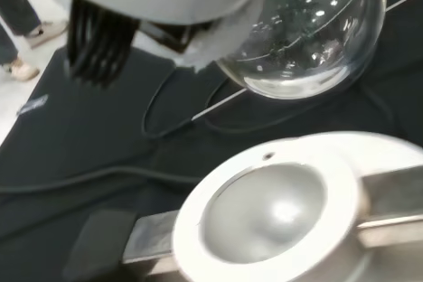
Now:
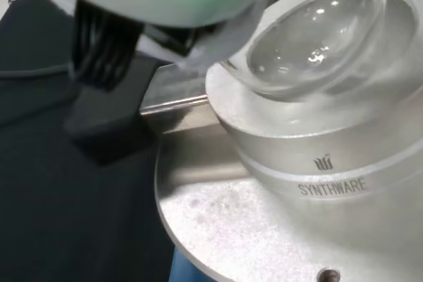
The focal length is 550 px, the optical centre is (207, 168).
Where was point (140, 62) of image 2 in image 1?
[122, 214]
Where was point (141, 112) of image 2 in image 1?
[123, 261]
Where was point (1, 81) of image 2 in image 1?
[10, 194]
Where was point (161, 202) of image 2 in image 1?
out of view
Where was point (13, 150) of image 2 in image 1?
[20, 262]
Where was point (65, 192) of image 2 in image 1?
out of view
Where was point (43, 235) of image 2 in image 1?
out of view
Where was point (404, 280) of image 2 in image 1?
out of view
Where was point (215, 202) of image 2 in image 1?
out of view
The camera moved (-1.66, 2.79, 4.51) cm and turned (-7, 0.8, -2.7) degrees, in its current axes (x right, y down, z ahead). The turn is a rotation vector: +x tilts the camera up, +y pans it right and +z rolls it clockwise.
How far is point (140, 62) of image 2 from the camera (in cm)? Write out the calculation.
Match in image 1: (122, 214)
Lens distortion: small
With the camera's turn undone = (122, 214) rotated by (7, -0.8, 2.7) degrees = (114, 143)
Shift in y = 143 - 62 = 81 px
Pixels from centre = 143 - 168 = -25 px
Depth = (focal length * move down - pixels from centre * move ahead) / shift = (550 * 2.79 - (-25) * 4.51) / 81 = (1534.5 - (-112.75)) / 81 = 1647.25 / 81 = 20.3 cm
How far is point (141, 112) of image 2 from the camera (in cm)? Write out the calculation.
Match in image 1: (123, 261)
Lens distortion: small
With the camera's turn undone = (123, 261) rotated by (7, -0.8, 2.7) degrees = (114, 189)
Shift in y = 189 - 112 = 77 px
Pixels from centre = 189 - 168 = 21 px
Depth = (focal length * move down - pixels from centre * move ahead) / shift = (550 * 2.79 - 21 * 4.51) / 77 = (1534.5 - 94.71) / 77 = 1439.79 / 77 = 18.7 cm
